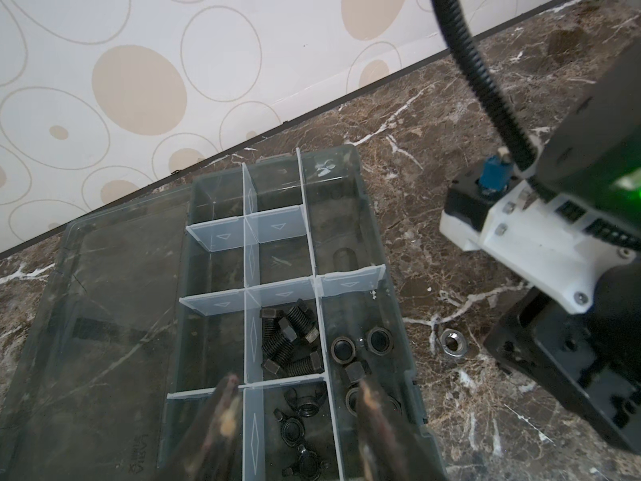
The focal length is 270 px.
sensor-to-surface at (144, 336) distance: 280mm.
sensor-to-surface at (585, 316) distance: 154mm.
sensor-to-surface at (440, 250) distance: 299mm.
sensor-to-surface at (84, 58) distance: 275mm.
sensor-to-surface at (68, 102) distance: 293mm.
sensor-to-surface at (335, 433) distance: 184mm.
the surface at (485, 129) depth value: 368mm.
